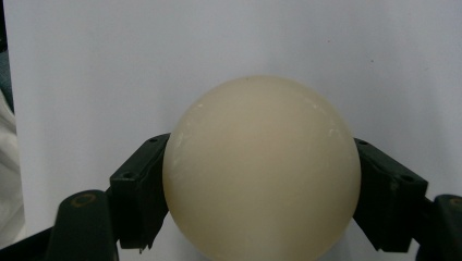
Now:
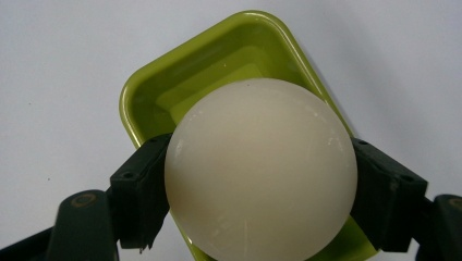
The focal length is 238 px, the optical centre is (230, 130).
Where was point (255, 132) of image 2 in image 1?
moved
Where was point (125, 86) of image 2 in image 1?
out of view
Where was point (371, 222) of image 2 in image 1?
on the gripper
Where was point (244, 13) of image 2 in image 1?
out of view
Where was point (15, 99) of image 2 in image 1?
[349, 47]
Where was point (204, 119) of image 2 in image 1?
moved
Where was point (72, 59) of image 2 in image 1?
[449, 22]
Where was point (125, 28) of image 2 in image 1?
out of view
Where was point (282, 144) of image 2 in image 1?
moved
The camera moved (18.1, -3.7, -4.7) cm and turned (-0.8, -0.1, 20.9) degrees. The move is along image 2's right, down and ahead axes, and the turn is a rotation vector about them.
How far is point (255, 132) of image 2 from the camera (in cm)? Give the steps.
In image 1: it moved, so can't triangulate
Estimated depth ≈ 7.0 cm
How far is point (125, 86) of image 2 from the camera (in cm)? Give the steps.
In image 1: out of view, so can't triangulate
Estimated depth ≈ 11.3 cm
